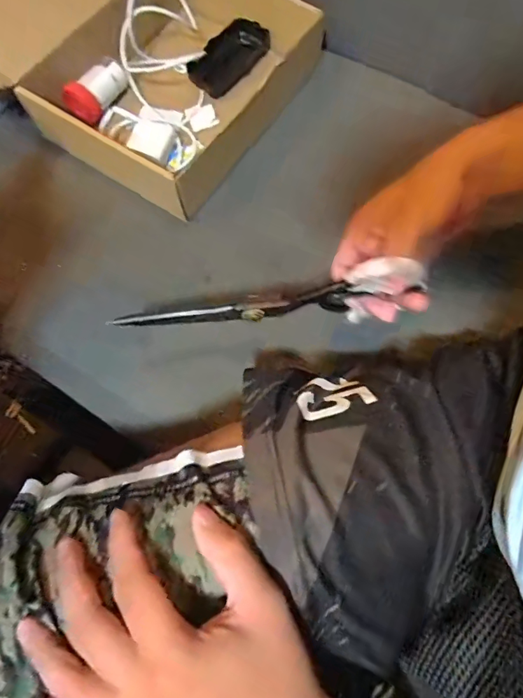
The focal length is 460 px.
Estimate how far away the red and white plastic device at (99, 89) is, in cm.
51.6
